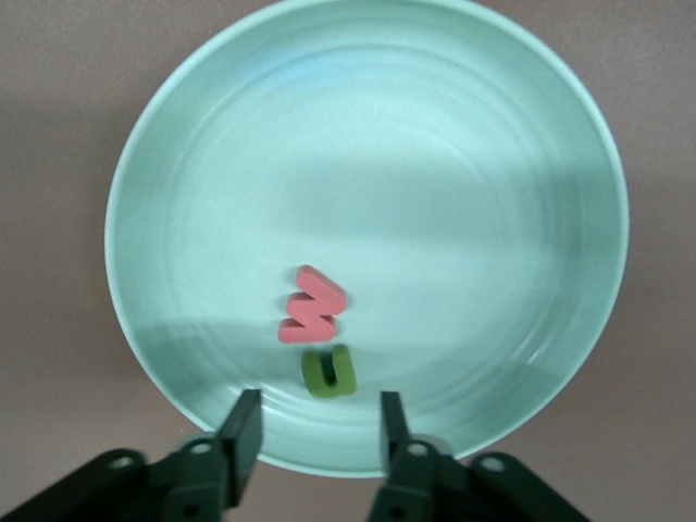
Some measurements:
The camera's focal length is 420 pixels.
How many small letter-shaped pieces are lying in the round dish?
Two pieces.
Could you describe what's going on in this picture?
A round, pale mint dish sits on a plain brownish-grey surface, seen from above. A pink zigzag piece and a green U-shaped piece lie inside it, toward the lower part. Two dark gripper fingers reach in from the bottom edge of the view.
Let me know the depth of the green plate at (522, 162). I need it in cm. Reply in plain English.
In camera coordinates, the green plate at (522, 162) has a depth of 16.5 centimetres.
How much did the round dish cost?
I can't tell its price from the photo.
